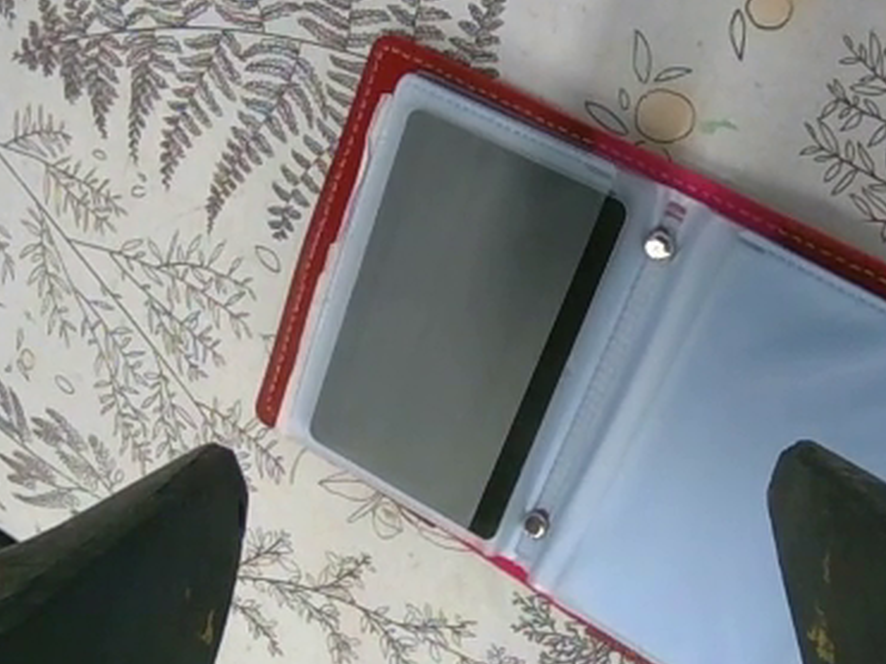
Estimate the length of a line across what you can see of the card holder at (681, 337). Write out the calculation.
Physical size ≈ 9.9 cm
Edge pixels: (538, 587), (728, 191)
Size in pixels = √((728 − 538)² + (587 − 191)²) = 439 px
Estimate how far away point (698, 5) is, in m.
0.21
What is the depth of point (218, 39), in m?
0.26
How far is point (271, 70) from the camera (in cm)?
25.4
